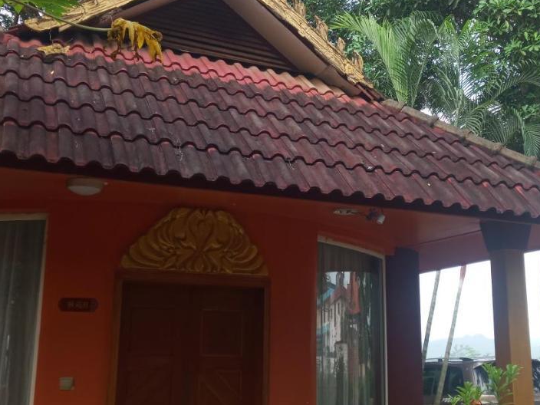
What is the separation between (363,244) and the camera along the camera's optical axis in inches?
259

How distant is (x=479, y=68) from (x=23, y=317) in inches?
316

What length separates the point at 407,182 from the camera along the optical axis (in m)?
5.12

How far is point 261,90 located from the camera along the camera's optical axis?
6.23m

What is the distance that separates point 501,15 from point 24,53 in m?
8.19

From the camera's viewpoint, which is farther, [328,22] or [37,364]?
[328,22]

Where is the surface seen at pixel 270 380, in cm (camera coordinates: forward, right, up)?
(559, 1, -143)

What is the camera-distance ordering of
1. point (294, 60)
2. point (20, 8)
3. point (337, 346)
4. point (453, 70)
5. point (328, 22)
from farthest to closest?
point (328, 22), point (453, 70), point (294, 60), point (337, 346), point (20, 8)

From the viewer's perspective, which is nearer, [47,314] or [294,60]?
[47,314]

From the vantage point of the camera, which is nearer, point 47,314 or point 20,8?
point 20,8

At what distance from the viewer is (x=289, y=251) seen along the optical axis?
19.2 ft

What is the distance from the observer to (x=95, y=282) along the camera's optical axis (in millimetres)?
5278

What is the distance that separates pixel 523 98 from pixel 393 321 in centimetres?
613

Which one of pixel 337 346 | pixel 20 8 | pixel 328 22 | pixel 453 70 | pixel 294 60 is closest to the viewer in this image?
pixel 20 8

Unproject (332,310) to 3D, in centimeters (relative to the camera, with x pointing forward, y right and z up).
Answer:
(624, 57, -98)

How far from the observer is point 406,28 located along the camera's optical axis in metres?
10.5

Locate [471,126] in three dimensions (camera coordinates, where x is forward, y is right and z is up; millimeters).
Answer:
(10498, 3125, 1173)

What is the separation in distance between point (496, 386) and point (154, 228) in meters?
2.75

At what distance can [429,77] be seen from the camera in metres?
11.2

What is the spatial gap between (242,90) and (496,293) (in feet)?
9.14

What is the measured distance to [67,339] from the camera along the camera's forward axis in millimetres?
5139

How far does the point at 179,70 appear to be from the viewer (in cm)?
628

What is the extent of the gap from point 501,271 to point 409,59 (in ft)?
18.4
